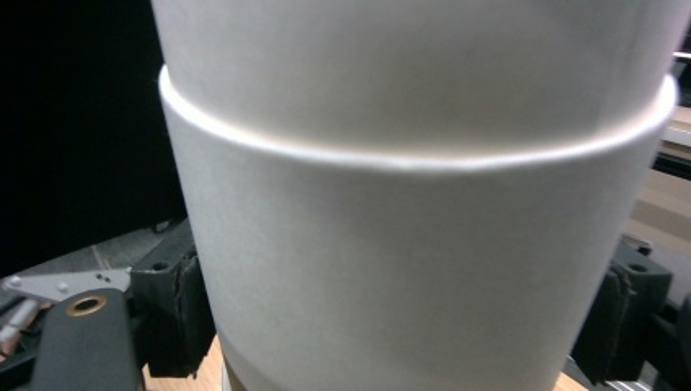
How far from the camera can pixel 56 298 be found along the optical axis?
0.269m

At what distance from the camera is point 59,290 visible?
0.902ft

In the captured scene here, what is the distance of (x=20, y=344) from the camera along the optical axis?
265 millimetres

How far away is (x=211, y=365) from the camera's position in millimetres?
458
